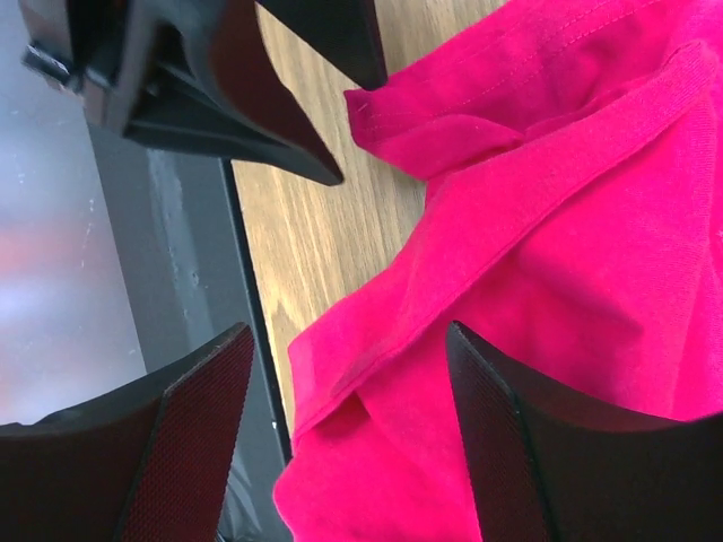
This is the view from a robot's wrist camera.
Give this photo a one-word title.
Fabric
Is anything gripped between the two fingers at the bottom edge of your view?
No, they are open.
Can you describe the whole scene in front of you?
A bright pink piece of fabric lies rumpled and folded on a light wooden surface, with a dark-edged grey surface to the left. Two black gripper fingers are spread apart at the bottom of the view. Another black, pointed gripper-like device reaches in from the top left, close to the fabric.
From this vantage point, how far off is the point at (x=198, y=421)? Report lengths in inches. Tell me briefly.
The range from the camera to the point at (x=198, y=421) is 3.9 inches.
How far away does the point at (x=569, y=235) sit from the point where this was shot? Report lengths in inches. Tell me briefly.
Looking through the camera, the point at (x=569, y=235) is about 4.8 inches away.
